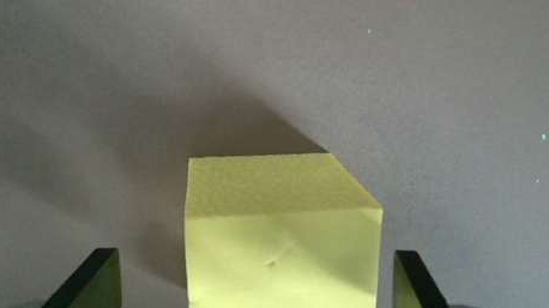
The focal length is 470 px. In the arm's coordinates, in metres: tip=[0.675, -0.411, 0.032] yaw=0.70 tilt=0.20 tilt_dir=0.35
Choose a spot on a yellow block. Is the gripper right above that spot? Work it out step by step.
Yellow block: pixel (281, 270)
Spot straight below the gripper: (256, 276)
Error right in the image ~ 0.004 m
Error up in the image ~ 0.015 m
Image right, in the arm's axes = (cos(yaw), sin(yaw)) = (cos(0.70), sin(0.70)) = (0.765, 0.644)
Image up, in the arm's axes = (-sin(yaw), cos(yaw)) = (-0.644, 0.765)
Move = error right * image right + error up * image up = 0.004 * (0.765, 0.644) + 0.015 * (-0.644, 0.765) = (-0.007, 0.014) m
New position = tip + move = (0.675, -0.411) + (-0.007, 0.014) = (0.668, -0.397) m
Length of the move = sqrt((-0.007)**2 + 0.014**2) = 0.016 m
Lined up (within 0.02 m)? 0.016 < 0.02, so yes
